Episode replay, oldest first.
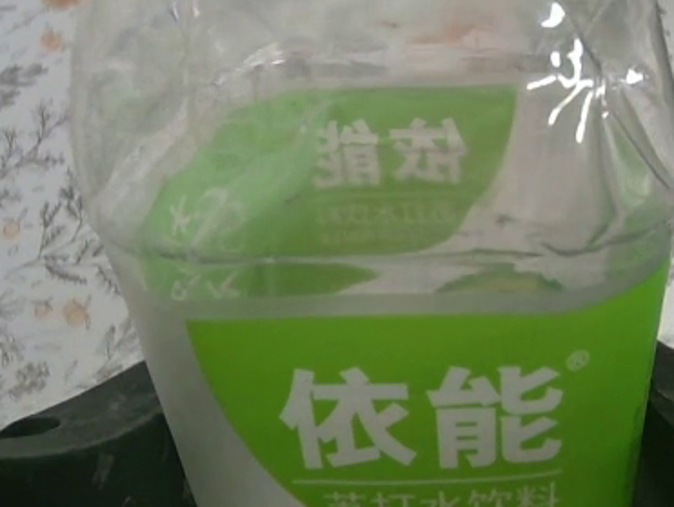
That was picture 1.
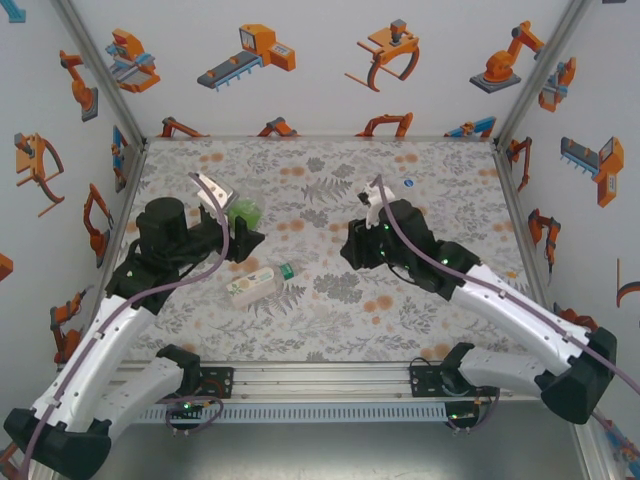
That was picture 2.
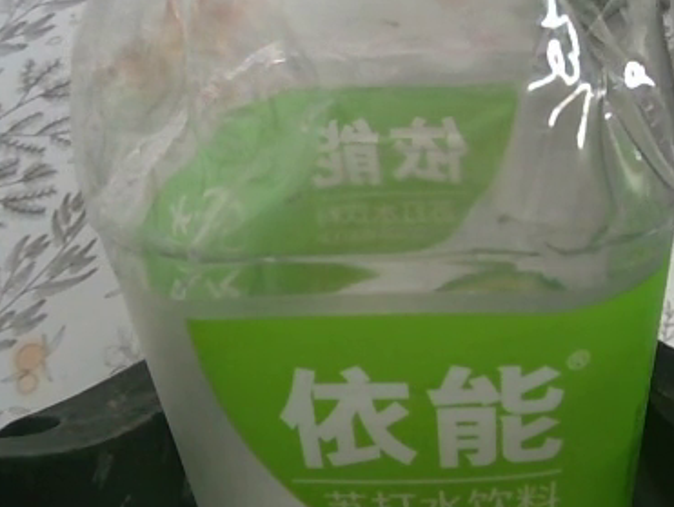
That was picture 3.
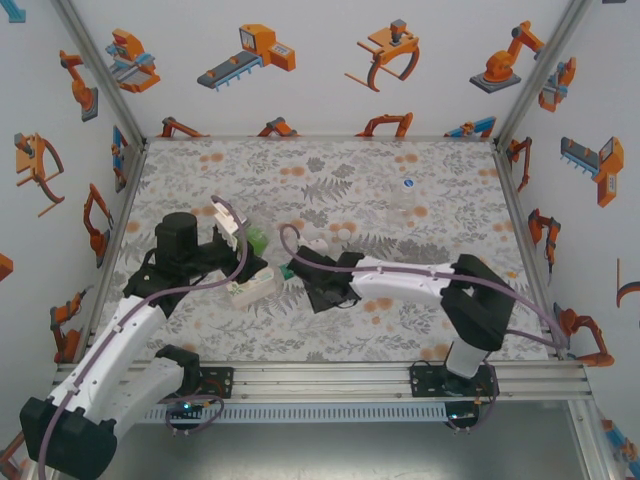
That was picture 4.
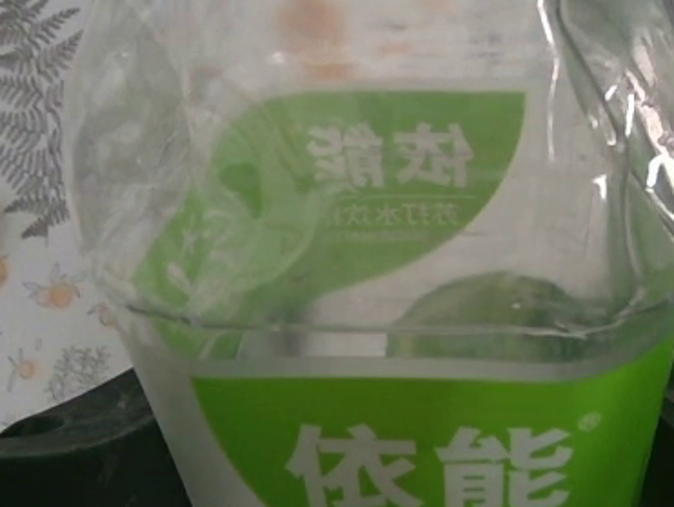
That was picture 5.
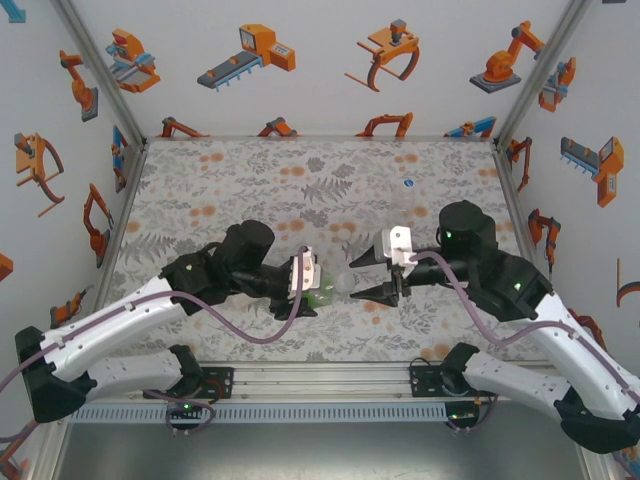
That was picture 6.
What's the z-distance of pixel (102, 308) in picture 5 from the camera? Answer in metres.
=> 0.399 m
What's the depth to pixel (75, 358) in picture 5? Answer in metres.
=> 0.399 m
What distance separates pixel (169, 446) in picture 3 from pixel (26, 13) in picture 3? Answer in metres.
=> 0.356 m
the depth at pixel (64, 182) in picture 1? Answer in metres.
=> 0.451 m
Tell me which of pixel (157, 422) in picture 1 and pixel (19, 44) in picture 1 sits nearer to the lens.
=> pixel (157, 422) in picture 1
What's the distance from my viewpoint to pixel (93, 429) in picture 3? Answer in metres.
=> 0.079 m
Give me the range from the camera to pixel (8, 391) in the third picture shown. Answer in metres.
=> 0.328 m
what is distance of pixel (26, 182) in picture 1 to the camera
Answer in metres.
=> 0.453 m
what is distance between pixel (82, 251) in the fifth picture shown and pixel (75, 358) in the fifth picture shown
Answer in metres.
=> 0.061 m
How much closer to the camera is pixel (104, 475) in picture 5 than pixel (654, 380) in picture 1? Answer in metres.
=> 0.022 m
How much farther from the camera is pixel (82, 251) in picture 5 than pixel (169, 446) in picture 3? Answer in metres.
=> 0.310 m
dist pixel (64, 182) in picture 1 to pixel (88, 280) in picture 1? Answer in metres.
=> 0.066 m
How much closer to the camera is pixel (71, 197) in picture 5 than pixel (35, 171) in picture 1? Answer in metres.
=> 0.062 m
